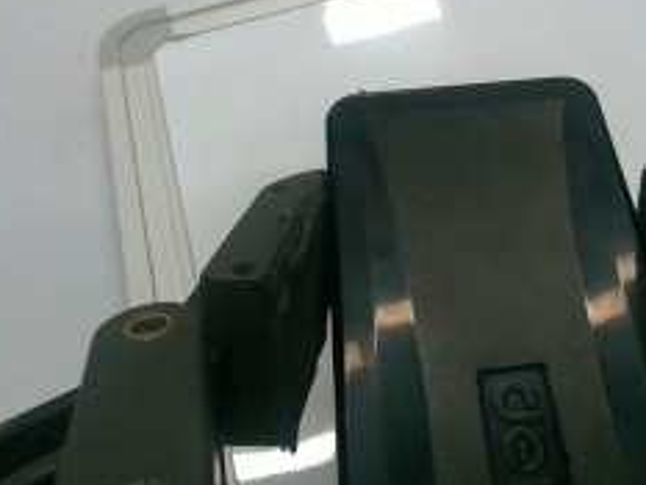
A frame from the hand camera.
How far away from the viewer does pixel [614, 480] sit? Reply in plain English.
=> Along the camera's viewing axis, pixel [614, 480] is 7 cm out.
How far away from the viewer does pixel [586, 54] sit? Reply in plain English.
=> Along the camera's viewing axis, pixel [586, 54] is 19 cm out.
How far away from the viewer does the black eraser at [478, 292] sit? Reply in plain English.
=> Along the camera's viewing axis, the black eraser at [478, 292] is 8 cm out.
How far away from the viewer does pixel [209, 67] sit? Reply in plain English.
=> Along the camera's viewing axis, pixel [209, 67] is 21 cm out.
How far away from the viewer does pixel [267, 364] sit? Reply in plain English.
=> Along the camera's viewing axis, pixel [267, 364] is 7 cm out.
